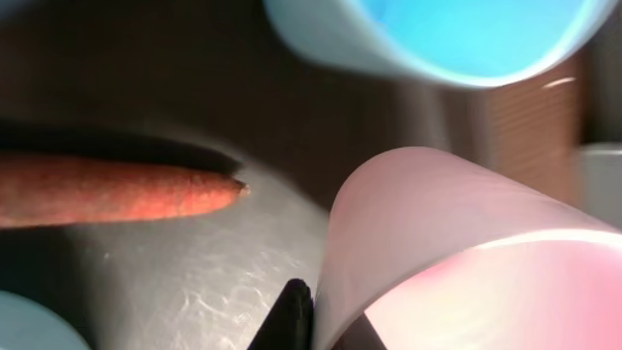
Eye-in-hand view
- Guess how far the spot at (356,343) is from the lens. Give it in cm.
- 6.5 cm.
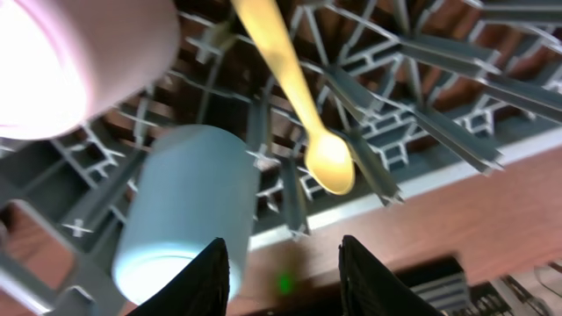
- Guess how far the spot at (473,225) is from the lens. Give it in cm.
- 29.0 cm.
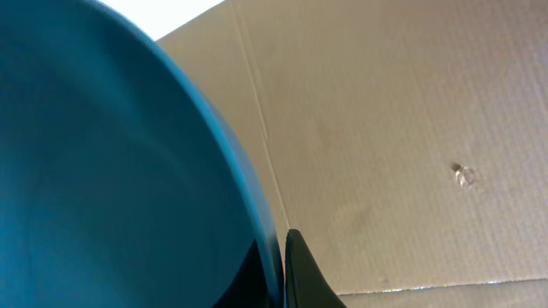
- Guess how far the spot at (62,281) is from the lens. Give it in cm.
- 14.7 cm.
